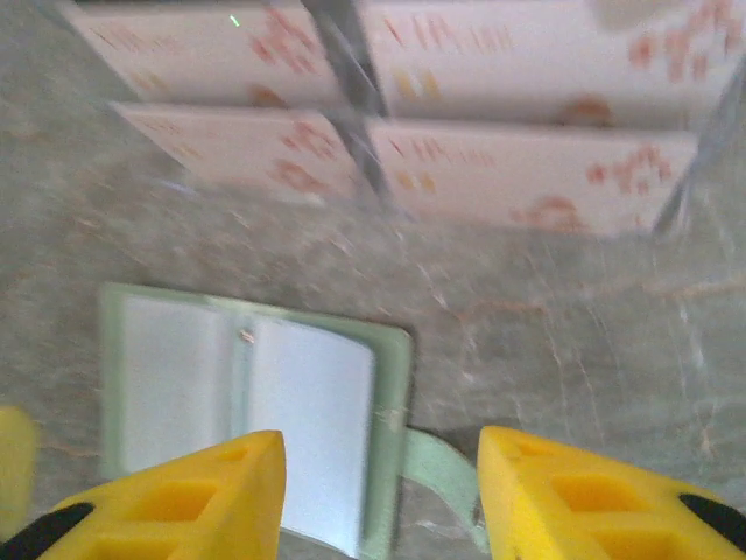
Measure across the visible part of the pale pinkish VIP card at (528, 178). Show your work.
Actual size ~ 8.5 cm
Edge pixels: (384, 172), (677, 185)
Size in pixels = sqrt((677 - 384)**2 + (185 - 172)**2) = 293 px
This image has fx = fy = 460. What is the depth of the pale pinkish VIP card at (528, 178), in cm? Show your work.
Depth = focal length * actual size / size in pixels = 460 * 8.5 / 293 = 13.3 cm
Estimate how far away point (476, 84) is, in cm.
12.2
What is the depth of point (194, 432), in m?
0.226
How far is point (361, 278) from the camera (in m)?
0.192
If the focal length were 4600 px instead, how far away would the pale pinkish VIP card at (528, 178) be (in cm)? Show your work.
Depth = focal length * actual size / size in pixels = 4600 * 8.5 / 293 = 133.4 cm
